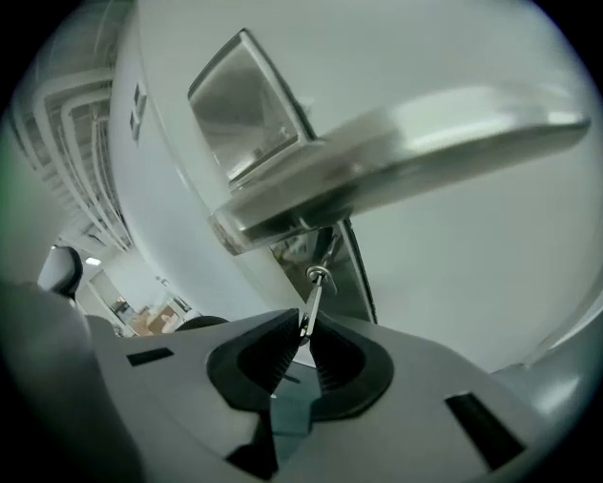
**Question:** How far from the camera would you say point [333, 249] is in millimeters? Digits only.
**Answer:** 120

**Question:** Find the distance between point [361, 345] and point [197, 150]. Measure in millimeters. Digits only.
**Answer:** 187

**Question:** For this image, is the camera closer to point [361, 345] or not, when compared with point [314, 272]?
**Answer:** Yes.

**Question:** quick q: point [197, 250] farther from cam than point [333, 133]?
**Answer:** Yes.

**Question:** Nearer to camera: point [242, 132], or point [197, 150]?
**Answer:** point [242, 132]

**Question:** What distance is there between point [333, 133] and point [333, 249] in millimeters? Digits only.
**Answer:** 86

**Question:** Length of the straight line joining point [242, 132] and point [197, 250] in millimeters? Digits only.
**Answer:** 441

